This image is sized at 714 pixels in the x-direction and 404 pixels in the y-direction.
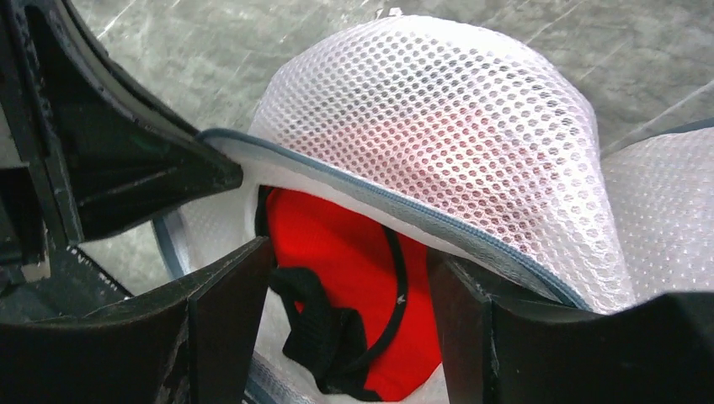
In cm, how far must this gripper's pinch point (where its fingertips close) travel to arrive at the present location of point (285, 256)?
5.1

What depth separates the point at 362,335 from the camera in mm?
170

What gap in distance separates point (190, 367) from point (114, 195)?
0.106 metres

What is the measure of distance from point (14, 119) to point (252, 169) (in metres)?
0.091

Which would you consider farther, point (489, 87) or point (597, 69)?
point (597, 69)

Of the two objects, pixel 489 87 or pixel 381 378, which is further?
pixel 381 378

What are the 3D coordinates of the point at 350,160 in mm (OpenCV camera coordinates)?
(-5, -16, 149)

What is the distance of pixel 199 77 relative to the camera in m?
0.253

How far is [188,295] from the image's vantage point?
0.086 m

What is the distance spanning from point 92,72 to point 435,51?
11.8cm

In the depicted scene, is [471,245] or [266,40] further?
[266,40]

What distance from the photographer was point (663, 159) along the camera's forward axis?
182 mm

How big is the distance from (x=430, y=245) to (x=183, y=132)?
0.121m

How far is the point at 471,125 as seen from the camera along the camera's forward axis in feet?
0.433

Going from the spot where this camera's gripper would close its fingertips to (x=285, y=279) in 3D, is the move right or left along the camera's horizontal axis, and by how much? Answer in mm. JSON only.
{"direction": "left", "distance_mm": 32}

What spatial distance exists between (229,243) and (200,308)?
118 millimetres

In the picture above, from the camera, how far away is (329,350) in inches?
6.49

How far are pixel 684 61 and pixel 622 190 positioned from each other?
0.075 metres

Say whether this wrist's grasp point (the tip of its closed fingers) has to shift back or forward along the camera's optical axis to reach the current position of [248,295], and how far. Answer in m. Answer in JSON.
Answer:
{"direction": "back", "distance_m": 0.028}

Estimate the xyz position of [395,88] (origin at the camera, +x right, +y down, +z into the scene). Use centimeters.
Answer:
(1.3, -4.5, 14.6)

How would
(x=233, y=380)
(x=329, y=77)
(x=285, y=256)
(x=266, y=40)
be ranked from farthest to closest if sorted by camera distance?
(x=266, y=40)
(x=285, y=256)
(x=329, y=77)
(x=233, y=380)

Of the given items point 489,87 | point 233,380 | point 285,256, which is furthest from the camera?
point 285,256

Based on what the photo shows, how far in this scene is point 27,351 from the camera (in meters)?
0.045

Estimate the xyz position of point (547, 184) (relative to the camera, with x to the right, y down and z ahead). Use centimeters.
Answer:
(6.1, -0.5, 12.0)

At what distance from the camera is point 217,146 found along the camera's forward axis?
17.8 centimetres

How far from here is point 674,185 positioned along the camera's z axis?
176mm

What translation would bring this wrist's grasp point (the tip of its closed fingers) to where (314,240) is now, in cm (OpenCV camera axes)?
(-1.9, 0.1, 3.4)
